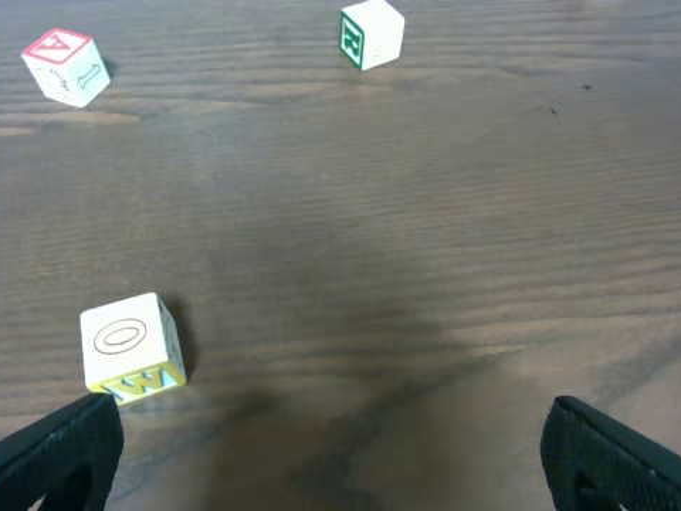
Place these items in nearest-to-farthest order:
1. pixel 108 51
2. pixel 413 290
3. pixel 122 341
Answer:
pixel 122 341, pixel 413 290, pixel 108 51

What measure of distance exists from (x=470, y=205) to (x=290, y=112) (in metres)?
0.12

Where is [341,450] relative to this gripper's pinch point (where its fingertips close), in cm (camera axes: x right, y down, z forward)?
(0.4, 4.2, 8.4)

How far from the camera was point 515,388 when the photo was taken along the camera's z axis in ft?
0.64

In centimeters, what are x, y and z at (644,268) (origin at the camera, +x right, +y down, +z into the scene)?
(15.1, 0.7, 23.1)

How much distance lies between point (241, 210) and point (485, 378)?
5.64 inches

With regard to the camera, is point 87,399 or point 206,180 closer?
point 87,399

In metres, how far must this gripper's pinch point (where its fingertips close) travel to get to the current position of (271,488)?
0.10

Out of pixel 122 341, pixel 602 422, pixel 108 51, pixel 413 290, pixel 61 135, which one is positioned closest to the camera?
pixel 602 422

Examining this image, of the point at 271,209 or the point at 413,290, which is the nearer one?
the point at 413,290

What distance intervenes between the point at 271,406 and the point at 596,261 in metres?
0.17

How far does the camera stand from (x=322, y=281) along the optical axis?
0.722 feet

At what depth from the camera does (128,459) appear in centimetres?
17.4

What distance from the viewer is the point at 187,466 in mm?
174

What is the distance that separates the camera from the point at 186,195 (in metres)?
0.24

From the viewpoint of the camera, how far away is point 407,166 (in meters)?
0.26

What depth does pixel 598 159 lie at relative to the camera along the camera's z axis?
272 mm

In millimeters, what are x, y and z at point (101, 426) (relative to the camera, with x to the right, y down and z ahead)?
(-46, 33, 87)

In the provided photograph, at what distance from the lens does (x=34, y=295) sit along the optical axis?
0.21 m

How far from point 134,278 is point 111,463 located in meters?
0.14

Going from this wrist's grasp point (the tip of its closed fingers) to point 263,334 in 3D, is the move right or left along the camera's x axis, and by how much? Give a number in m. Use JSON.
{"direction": "left", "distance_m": 0.031}

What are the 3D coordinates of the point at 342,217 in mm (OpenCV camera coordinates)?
(1, -20, 241)

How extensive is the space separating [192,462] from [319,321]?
0.252 feet

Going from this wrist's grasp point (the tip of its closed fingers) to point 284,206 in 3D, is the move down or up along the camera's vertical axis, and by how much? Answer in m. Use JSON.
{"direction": "up", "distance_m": 0.060}

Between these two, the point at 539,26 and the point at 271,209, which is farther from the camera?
the point at 539,26

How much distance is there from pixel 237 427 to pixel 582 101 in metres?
0.28

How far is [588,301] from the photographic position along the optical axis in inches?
8.67
